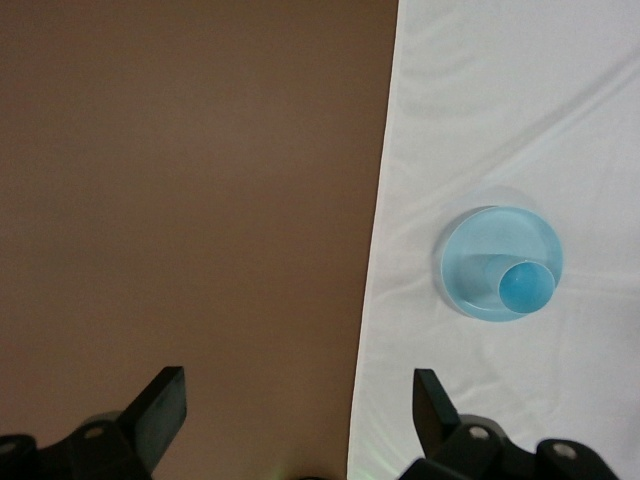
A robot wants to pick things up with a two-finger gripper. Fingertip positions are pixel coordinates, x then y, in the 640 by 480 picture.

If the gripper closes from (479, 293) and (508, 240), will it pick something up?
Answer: No

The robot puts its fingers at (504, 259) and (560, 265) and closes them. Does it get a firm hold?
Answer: Yes

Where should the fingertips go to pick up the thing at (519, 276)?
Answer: [[500, 307], [537, 258]]

